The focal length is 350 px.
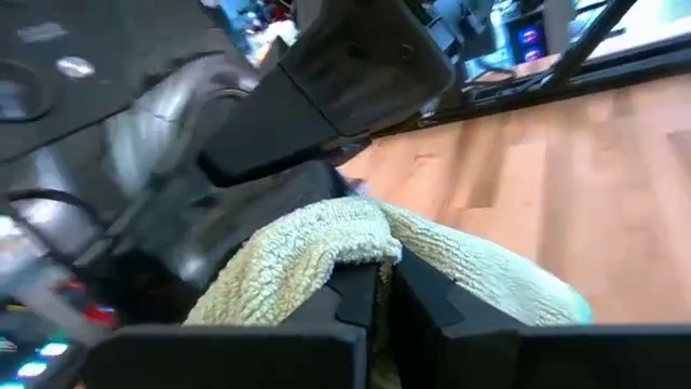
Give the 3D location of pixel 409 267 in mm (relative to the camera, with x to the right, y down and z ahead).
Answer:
(15, 16, 83)

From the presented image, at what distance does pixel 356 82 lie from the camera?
10.4cm

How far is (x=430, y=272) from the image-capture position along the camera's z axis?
8.0 centimetres

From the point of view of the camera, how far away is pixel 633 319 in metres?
0.217

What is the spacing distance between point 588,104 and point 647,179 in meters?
0.158

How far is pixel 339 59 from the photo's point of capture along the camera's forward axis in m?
0.102

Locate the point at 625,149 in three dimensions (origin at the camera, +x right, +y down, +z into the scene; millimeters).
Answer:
(266, -46, 331)

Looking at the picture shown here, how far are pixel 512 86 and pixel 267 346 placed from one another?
0.541 m

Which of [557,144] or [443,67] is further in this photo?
[557,144]

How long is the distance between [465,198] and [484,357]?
0.362 metres

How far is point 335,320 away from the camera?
0.060 m

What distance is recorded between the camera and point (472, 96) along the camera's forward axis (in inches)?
20.63

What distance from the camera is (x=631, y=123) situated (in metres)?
0.354

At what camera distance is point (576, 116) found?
40.8 centimetres

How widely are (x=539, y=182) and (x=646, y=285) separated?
143mm

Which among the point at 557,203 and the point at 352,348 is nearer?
the point at 352,348

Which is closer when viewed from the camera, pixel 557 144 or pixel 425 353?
pixel 425 353

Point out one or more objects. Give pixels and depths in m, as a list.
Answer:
- cloth (344, 251): 0.085 m
